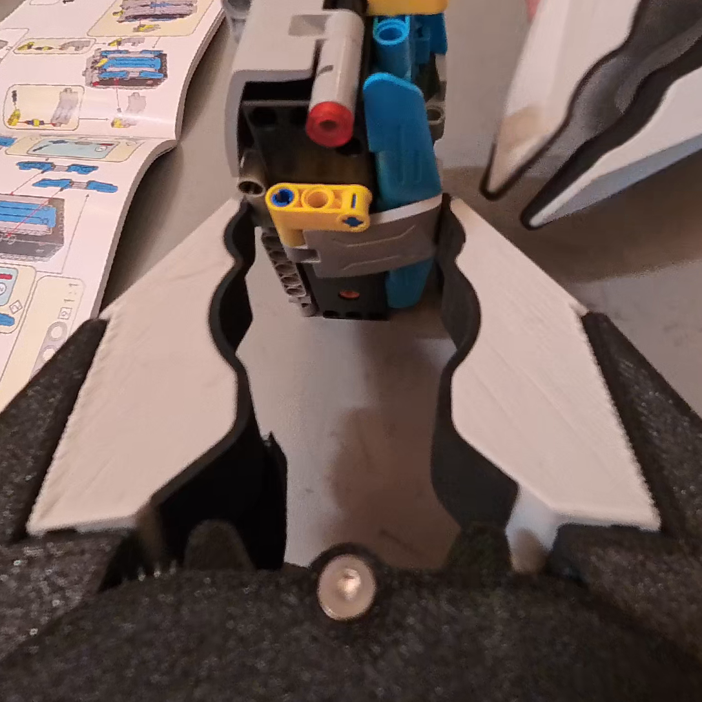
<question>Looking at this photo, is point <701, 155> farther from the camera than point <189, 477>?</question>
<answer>Yes.</answer>
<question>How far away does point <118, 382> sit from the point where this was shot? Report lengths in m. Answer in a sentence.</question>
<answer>It's about 0.081 m away.</answer>
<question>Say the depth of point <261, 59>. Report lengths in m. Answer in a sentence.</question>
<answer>Its depth is about 0.084 m.</answer>
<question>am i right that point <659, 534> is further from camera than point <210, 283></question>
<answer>No.</answer>
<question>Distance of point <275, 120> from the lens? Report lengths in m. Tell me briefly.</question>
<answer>0.097 m from the camera.</answer>
